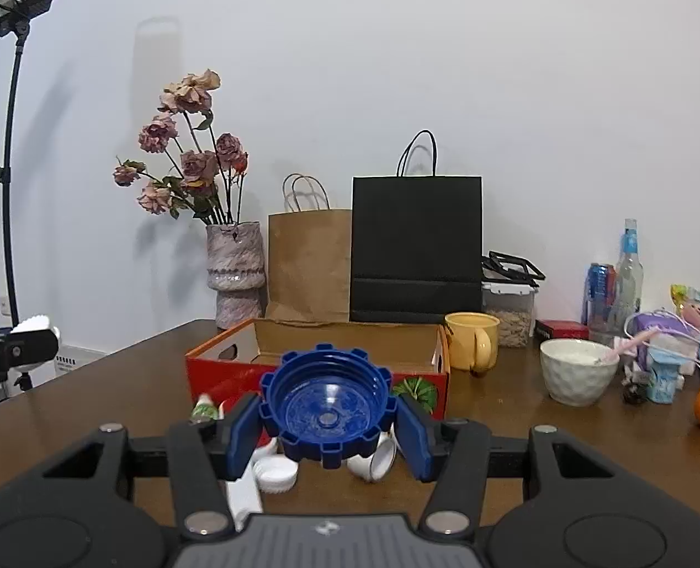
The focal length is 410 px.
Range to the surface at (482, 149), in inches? 32 in.
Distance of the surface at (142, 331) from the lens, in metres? 1.13 m.
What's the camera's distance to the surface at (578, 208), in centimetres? 78 cm.
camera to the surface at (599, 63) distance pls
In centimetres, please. 71 cm.
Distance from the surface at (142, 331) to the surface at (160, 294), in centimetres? 15 cm.
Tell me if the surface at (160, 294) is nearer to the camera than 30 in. Nope.
